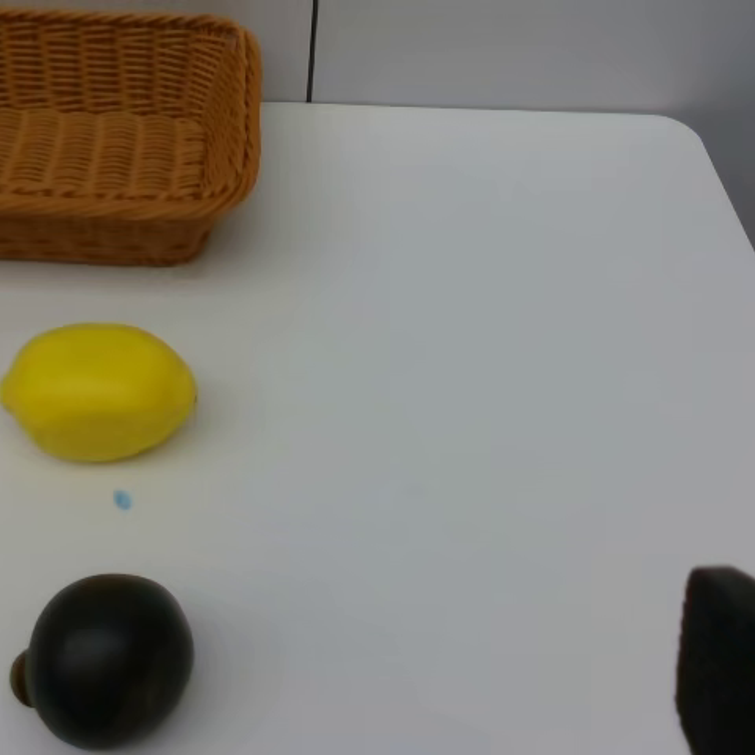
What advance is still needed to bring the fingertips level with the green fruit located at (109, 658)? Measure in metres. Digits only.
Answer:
0.174
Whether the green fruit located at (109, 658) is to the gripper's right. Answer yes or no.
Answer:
No.
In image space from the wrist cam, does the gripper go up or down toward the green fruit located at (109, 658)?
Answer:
down
